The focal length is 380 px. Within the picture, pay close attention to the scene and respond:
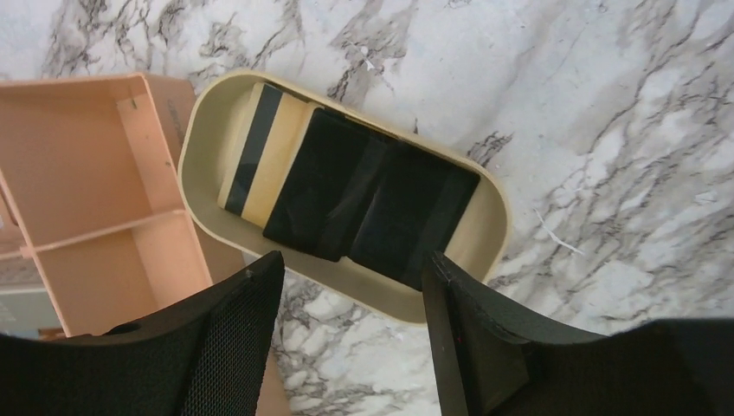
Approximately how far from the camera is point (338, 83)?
9.27 inches

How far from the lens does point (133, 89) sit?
0.240 metres

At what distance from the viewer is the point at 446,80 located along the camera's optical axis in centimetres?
22.4

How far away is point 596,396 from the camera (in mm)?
45

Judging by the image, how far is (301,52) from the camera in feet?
0.770

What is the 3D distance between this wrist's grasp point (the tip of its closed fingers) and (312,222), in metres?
0.096

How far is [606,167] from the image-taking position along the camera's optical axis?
22.1cm

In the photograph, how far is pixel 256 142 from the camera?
23.4cm

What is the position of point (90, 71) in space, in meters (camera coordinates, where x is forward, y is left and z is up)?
(0.262, 0.198, 0.100)

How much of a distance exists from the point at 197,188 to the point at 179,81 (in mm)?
71

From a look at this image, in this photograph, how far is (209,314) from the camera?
8.3 cm

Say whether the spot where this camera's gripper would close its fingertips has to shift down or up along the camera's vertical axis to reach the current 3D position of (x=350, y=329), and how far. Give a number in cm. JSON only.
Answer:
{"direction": "down", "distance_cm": 6.8}

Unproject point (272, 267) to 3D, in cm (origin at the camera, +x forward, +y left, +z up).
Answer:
(13.3, 3.5, -1.9)

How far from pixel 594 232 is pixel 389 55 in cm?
16.6

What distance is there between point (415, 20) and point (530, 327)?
200 mm

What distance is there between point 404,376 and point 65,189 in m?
0.252

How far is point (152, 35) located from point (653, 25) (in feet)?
0.994

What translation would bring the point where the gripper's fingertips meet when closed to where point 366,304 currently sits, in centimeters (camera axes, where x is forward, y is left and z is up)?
(7.0, -0.5, -3.5)

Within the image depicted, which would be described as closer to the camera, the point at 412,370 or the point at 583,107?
the point at 583,107

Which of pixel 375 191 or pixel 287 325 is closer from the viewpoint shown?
pixel 375 191

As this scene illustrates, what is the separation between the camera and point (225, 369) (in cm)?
9.0

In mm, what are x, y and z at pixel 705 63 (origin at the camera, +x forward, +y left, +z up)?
(201, -181, 80)

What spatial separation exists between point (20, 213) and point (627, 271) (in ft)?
1.136

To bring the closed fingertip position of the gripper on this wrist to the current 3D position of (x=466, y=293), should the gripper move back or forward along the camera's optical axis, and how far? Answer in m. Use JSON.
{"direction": "back", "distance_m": 0.052}

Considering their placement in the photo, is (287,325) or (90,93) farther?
(287,325)
